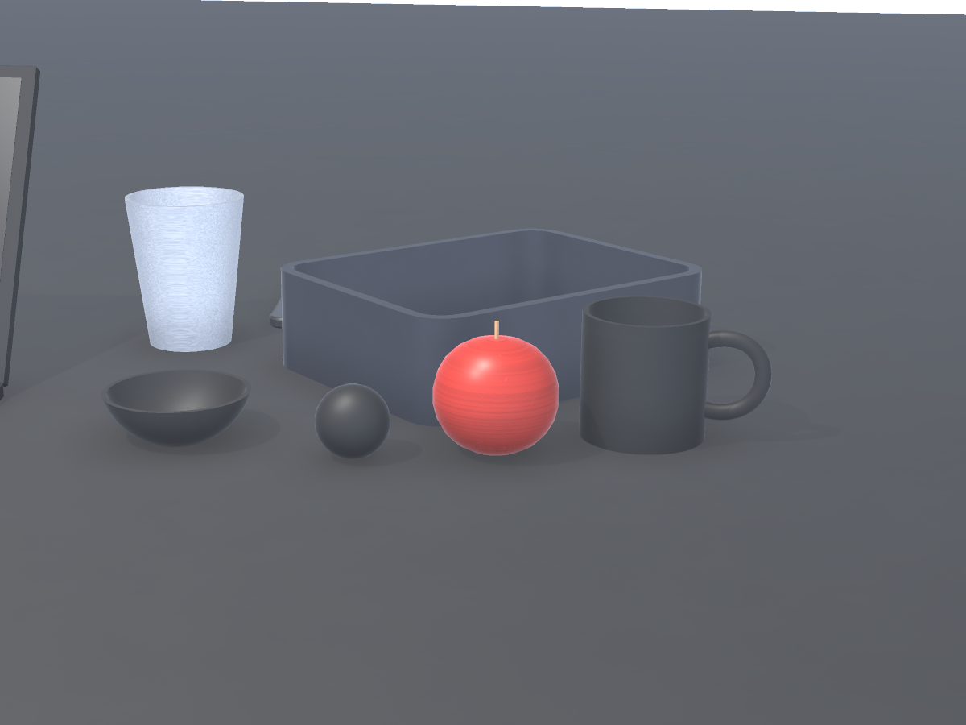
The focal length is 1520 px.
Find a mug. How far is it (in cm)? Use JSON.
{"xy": [655, 374], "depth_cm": 86.3}
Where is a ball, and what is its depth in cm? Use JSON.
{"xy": [352, 421], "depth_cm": 84.0}
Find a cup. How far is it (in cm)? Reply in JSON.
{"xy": [187, 263], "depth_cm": 104.8}
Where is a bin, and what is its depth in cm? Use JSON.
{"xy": [452, 283], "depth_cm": 112.8}
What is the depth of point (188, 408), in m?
0.924
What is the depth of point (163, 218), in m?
1.036
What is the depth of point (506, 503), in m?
0.802
